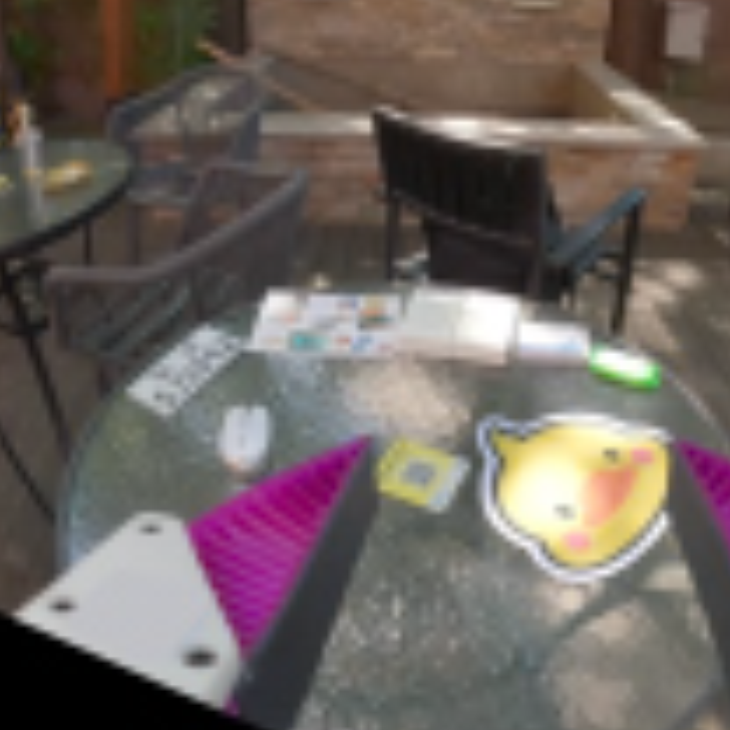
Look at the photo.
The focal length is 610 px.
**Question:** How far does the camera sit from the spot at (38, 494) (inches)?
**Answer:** Approx. 60.4 in

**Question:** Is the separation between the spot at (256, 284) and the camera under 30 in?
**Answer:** No

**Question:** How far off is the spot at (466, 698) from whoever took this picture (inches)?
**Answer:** Approx. 18.3 in

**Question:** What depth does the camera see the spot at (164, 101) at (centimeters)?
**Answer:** Approx. 224.9 cm

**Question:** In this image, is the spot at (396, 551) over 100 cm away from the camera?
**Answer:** No

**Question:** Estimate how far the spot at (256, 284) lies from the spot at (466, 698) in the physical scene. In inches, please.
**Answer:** Approx. 36.1 in

